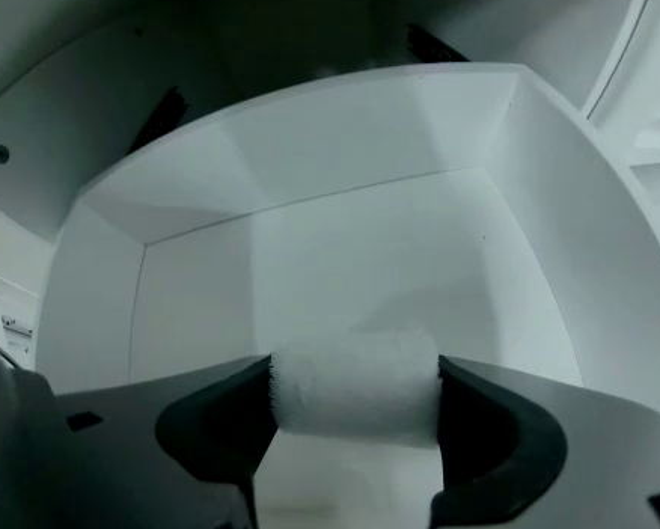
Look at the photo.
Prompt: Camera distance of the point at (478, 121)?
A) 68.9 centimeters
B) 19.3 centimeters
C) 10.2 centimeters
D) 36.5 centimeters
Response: C

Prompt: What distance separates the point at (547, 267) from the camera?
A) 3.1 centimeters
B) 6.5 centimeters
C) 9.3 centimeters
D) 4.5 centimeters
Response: C

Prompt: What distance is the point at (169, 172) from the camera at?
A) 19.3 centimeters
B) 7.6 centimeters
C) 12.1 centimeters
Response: C

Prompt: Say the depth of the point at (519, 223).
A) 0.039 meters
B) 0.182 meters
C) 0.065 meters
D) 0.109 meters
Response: D

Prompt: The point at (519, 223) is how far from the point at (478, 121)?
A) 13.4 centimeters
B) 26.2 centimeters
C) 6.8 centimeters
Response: C

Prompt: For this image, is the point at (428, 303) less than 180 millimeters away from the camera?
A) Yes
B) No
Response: A

